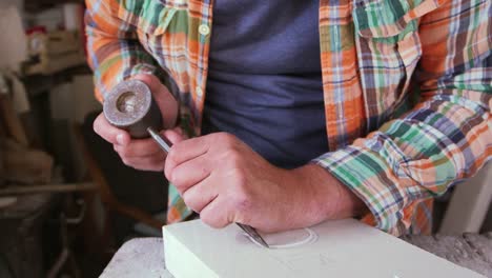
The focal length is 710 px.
For the shirt cuff at pixel [370, 185] and point [114, 13], whose distance to the camera is larger? point [114, 13]
Compute the depth of point [384, 3] in camera coordinates. Give it in inches. Number only. 26
In this photo, does point [275, 31] lie less than 60 inches from the point the shot was taken from? Yes.
Tell me the distance between the camera and point [224, 38]. Give it in inches. Number only. 28
